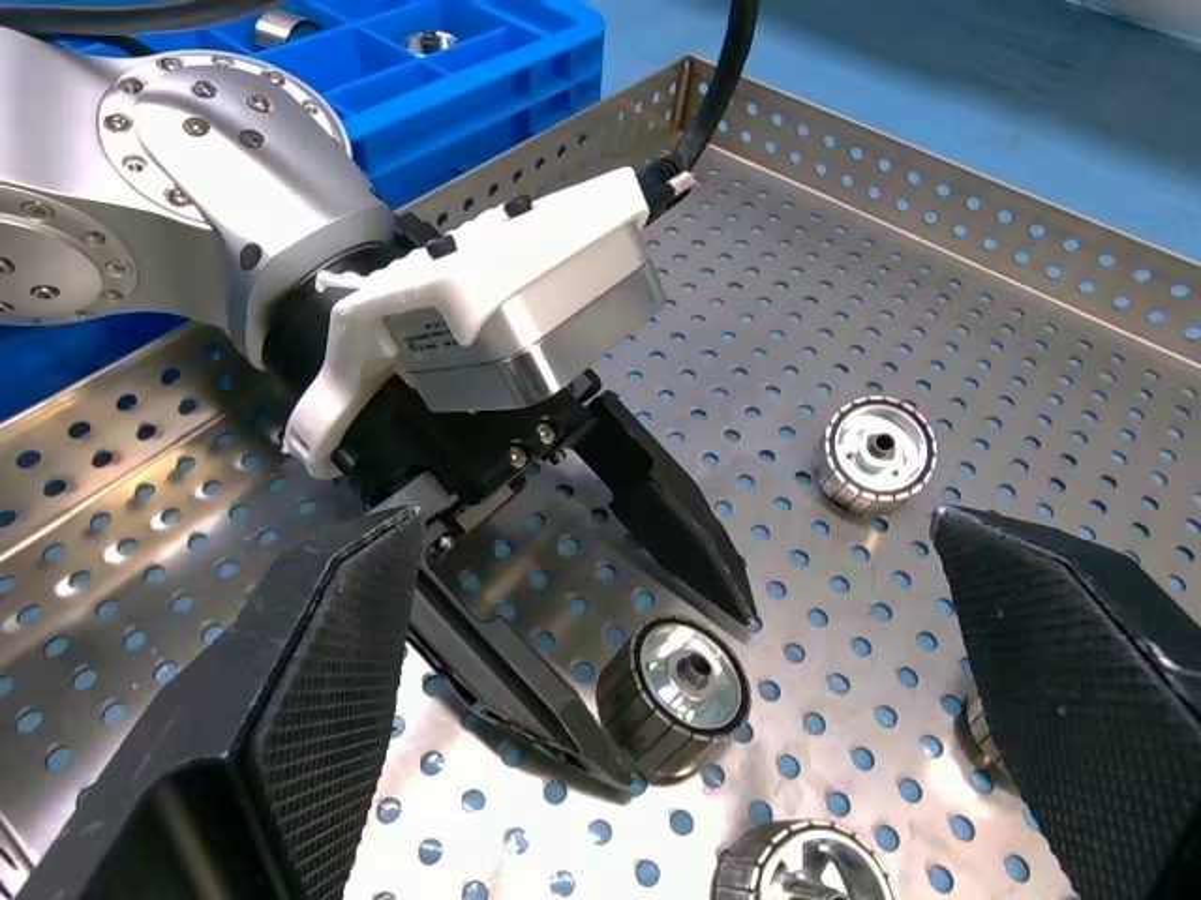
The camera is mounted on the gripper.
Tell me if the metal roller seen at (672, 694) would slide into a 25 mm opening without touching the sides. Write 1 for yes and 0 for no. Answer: 0
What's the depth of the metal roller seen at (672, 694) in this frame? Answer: Roughly 7.1 in.
